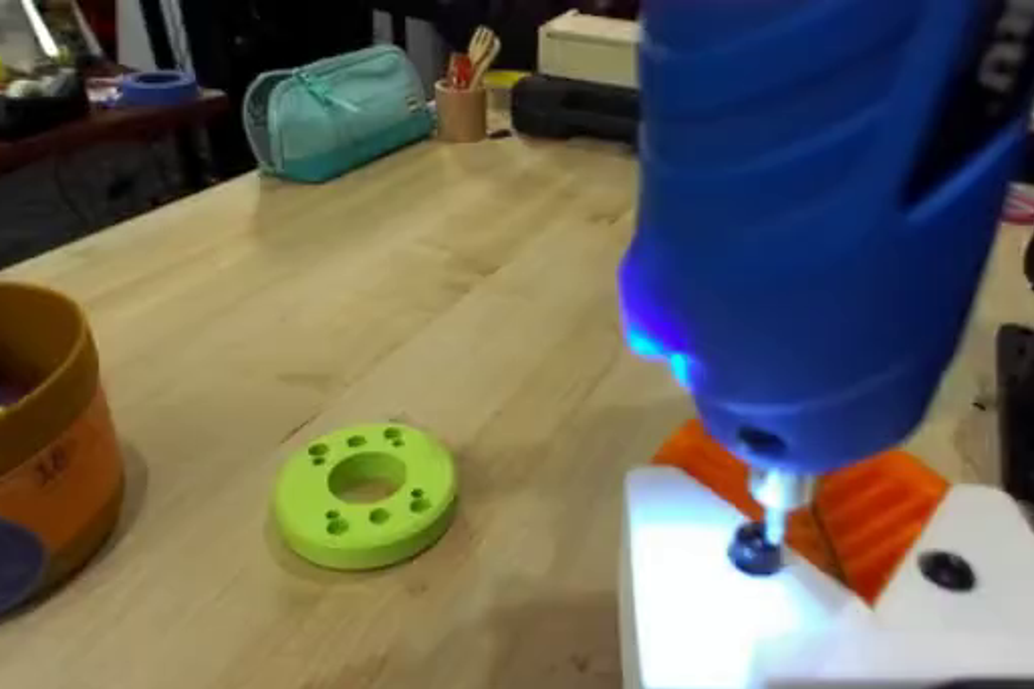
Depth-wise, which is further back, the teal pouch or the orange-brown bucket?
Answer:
The teal pouch
